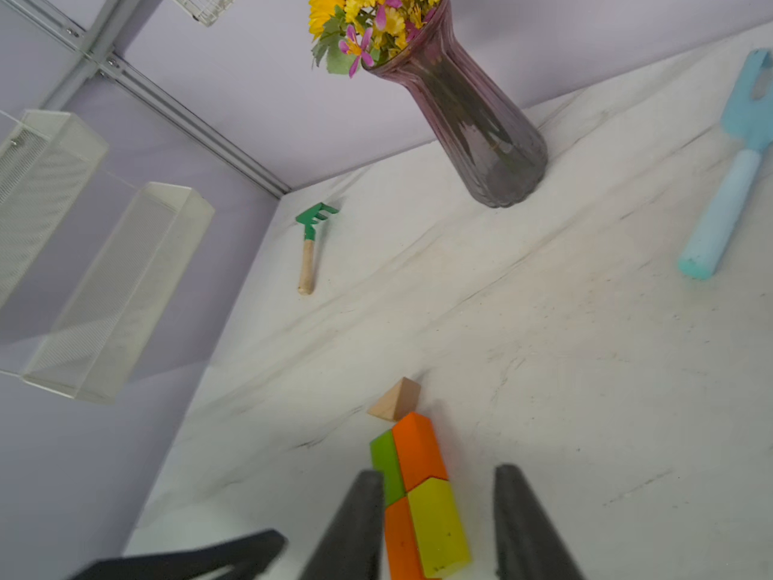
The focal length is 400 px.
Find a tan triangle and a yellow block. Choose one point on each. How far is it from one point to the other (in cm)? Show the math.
Tan triangle: at (395, 404), depth ≈ 40.9 cm
Yellow block: at (439, 534), depth ≈ 31.9 cm
Difference across the image ≈ 7.9 cm
Depth difference = 40.9 − 31.9 = 9.0 cm
Total distance = √(difference across the image² + depth difference²) = √(7.9² + 9.0²) = 12.0 cm
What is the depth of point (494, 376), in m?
0.389
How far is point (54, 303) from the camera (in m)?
0.639
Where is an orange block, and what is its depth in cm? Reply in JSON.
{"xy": [419, 454], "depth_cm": 36.5}
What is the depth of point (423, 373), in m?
0.444
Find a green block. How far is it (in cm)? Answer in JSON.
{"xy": [383, 454], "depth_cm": 38.9}
